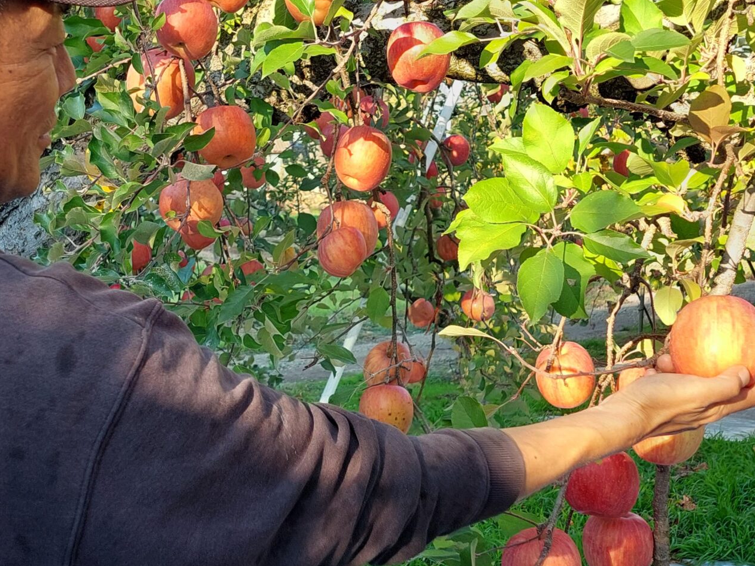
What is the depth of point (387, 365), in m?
1.78
